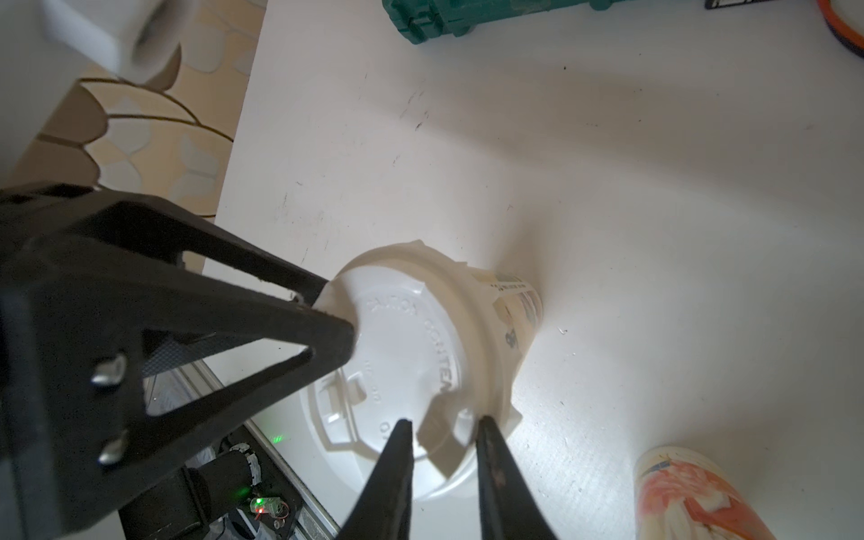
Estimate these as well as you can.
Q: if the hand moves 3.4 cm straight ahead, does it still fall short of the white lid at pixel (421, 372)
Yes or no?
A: no
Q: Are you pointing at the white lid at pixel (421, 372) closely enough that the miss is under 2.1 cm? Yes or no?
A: yes
